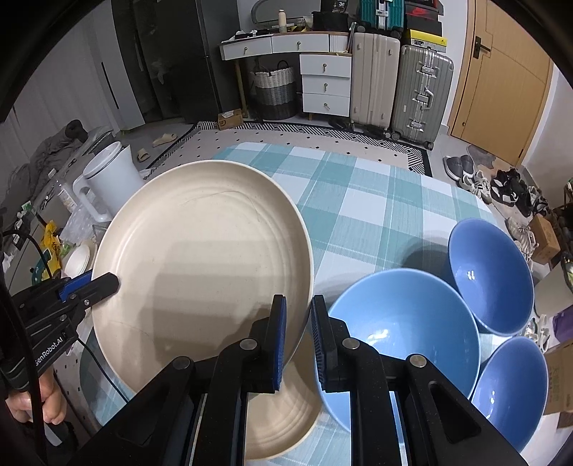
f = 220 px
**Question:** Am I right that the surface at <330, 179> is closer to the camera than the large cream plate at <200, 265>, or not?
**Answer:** no

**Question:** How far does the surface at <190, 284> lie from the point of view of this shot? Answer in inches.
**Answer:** approx. 6.6 in

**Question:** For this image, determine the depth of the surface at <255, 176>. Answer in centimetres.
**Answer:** approx. 17.9 cm

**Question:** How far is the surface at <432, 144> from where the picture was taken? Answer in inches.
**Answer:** approx. 55.1 in

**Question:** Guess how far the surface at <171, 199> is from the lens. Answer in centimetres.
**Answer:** approx. 18.8 cm

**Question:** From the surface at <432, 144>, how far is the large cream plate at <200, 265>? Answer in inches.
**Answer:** approx. 74.7 in

